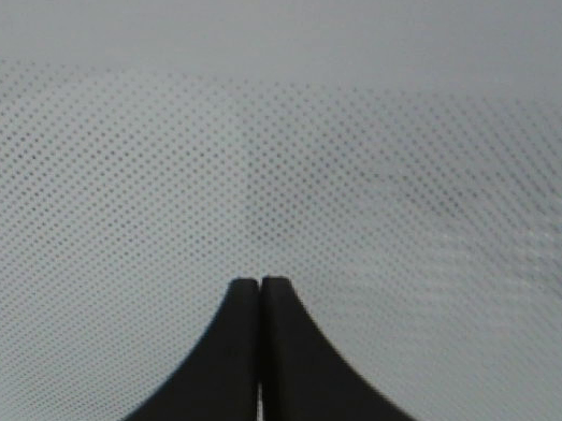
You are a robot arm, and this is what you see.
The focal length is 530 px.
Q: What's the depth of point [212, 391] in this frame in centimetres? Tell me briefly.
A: Its depth is about 7.6 cm.
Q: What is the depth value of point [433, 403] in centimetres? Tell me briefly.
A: The camera is 26.6 cm from point [433, 403].
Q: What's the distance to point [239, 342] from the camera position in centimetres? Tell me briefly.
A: The camera is 9.0 cm from point [239, 342].
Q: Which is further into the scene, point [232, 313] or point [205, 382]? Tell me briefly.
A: It would be point [232, 313].
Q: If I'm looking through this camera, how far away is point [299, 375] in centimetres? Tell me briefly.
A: Estimated at 8.0 cm.
